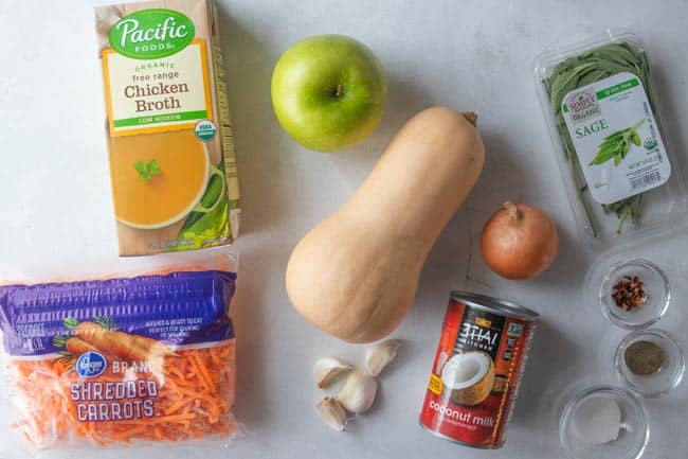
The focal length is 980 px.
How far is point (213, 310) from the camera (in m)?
0.793
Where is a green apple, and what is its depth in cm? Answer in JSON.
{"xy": [328, 91], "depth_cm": 74.8}
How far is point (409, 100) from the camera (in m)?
0.825
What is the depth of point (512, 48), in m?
0.825
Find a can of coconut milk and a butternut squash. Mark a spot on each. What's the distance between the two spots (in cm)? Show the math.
Can of coconut milk: pixel (477, 370), depth ≈ 76.6 cm
Butternut squash: pixel (385, 230), depth ≈ 76.4 cm
Difference across the image ≈ 13.1 cm
Depth difference = 76.6 - 76.4 = 0.2 cm
Straight-line distance = sqrt(difference across the image^2 + depth difference^2) = sqrt(13.1^2 + 0.2^2) = 13.1 cm
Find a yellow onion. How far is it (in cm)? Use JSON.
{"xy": [519, 241], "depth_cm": 77.8}
